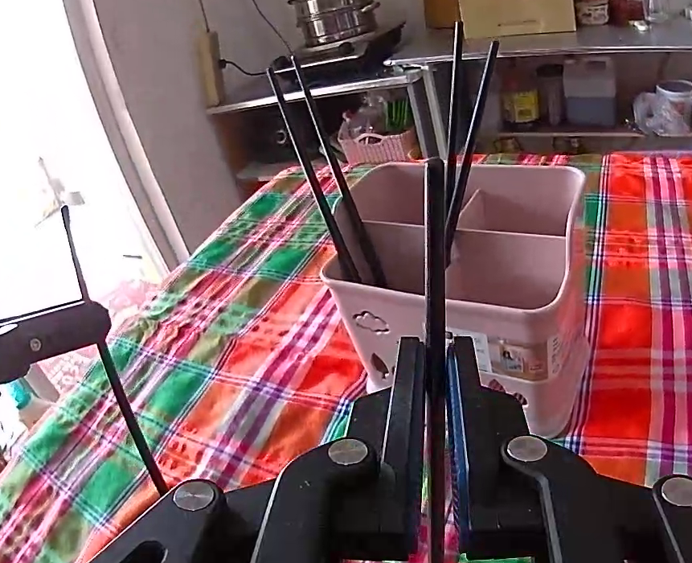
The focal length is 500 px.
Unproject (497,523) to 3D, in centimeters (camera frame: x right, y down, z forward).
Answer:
(2.2, 3.9, 6.8)

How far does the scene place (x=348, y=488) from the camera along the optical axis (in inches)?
3.04

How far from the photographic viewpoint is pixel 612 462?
249 mm

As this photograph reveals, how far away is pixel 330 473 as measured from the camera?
0.253 feet

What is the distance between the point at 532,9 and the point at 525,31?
0.221 feet

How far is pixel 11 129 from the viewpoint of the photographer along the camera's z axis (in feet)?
9.392

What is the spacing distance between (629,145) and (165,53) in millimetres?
1447

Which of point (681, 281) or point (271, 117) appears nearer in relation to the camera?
point (681, 281)

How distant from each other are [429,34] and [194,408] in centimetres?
138.0

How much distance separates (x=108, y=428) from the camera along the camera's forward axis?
0.407 m

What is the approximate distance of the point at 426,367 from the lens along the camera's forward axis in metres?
0.112

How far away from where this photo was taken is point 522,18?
3.647 ft

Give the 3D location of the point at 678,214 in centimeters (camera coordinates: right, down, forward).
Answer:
(32.6, -6.1, 40.6)

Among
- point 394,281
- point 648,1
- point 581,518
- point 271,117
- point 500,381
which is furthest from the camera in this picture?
point 271,117

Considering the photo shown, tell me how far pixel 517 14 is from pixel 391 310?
1.169 meters

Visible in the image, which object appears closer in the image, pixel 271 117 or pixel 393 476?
pixel 393 476

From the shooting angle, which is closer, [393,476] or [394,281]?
[393,476]

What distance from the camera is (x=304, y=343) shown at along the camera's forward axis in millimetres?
424

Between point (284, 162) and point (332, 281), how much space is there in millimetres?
1371

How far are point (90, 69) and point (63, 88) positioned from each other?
0.686 ft

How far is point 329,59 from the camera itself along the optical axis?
4.092 ft

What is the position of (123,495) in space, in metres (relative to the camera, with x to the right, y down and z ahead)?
(-0.181, 0.170, 0.339)

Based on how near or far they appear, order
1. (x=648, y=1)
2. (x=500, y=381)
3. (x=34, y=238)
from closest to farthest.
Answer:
(x=500, y=381) < (x=648, y=1) < (x=34, y=238)
